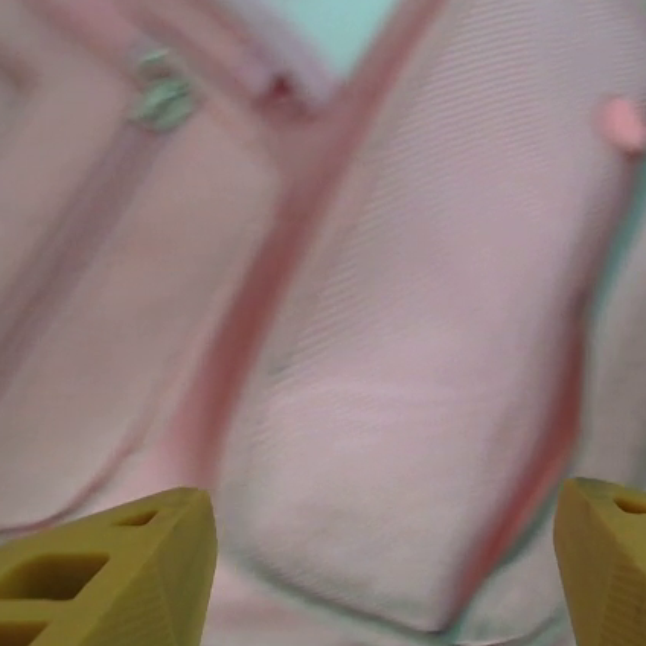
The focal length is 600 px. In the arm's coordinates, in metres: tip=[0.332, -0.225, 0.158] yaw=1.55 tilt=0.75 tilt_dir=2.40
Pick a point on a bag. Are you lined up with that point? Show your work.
Bag: pixel (328, 227)
Where the gripper would land if lowered straight down: (256, 451)
Offset right in the picture: about 0.019 m
Offset up in the picture: about 0.055 m
Picture right, in the arm's axes = (cos(yaw), sin(yaw)) = (cos(1.55), sin(1.55)) = (0.021, 1.000)
Picture up, in the arm's axes = (-sin(yaw), cos(yaw)) = (-1.000, 0.021)
Move = offset right * picture right + offset up * picture up = 0.019 * (0.021, 1.000) + 0.055 * (-1.000, 0.021) = (-0.055, 0.020) m
Target = tip + move = (0.332, -0.225) + (-0.055, 0.020) = (0.277, -0.205) m
Length of the move = sqrt((-0.055)^2 + 0.020^2) = 0.059 m
Lined up (within 0.02 m)? 0.059 >= 0.02, so no
